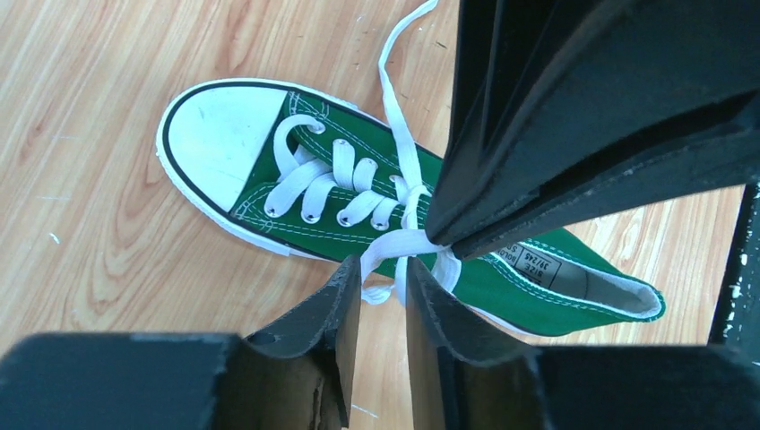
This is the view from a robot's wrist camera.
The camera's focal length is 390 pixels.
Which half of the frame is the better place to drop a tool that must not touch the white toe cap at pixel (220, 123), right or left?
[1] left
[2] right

2

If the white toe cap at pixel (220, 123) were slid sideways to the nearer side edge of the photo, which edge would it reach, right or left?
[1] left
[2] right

1

